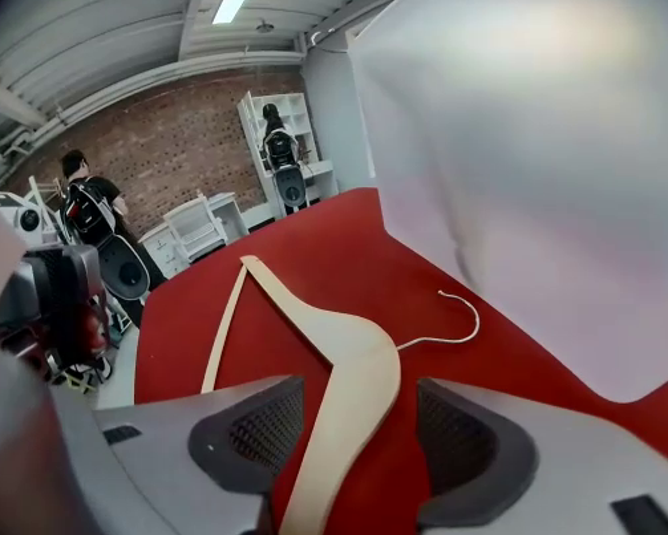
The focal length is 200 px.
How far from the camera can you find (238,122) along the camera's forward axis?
101.32 inches

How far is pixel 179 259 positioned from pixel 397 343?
2.64 m

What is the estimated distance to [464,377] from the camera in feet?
0.32

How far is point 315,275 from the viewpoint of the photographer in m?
0.23

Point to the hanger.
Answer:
[347,369]

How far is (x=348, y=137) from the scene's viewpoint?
290.8 centimetres

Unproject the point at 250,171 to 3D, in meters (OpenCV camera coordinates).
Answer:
(-1.321, -1.489, 2.947)

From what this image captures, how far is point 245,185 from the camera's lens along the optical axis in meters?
2.96

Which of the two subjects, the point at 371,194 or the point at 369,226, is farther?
the point at 371,194

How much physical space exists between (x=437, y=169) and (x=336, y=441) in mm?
191

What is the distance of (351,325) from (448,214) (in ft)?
0.39

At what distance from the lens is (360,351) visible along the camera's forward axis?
0.418 ft

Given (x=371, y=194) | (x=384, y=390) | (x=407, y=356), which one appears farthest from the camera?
(x=371, y=194)

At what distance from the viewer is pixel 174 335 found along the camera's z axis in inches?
7.95

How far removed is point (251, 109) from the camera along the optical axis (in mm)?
2336

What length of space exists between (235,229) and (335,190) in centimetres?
174.7

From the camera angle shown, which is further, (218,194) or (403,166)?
(218,194)

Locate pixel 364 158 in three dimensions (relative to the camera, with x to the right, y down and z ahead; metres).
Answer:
(0.442, -1.703, 2.926)

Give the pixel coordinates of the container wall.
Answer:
(574, 167)
